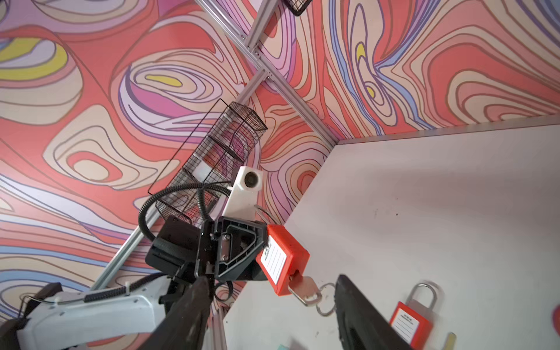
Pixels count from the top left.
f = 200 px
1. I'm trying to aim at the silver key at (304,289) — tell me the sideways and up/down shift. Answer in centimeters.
Right: 2.9 centimetres and down: 5.4 centimetres.
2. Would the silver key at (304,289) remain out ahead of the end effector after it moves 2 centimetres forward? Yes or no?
Yes.
